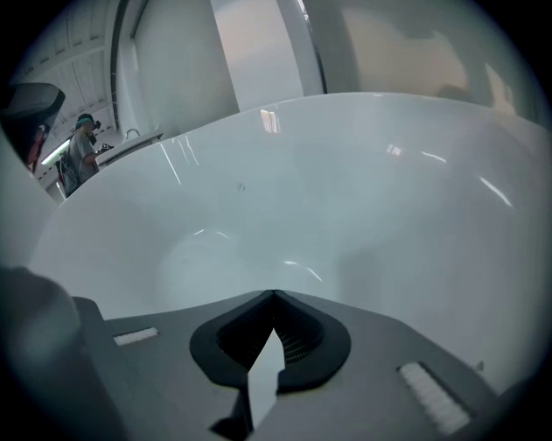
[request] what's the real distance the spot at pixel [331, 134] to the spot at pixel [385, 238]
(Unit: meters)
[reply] My estimate is 0.212 meters.
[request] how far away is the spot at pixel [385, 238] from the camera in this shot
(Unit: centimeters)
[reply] 20.2 centimeters or so.
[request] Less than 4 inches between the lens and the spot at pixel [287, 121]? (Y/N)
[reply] N
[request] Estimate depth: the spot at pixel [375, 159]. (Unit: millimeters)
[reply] Maybe 169 millimeters.
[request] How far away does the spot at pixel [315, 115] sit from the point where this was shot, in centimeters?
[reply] 20.0 centimeters or so.
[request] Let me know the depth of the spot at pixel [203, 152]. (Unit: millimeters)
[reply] 434 millimeters from the camera.
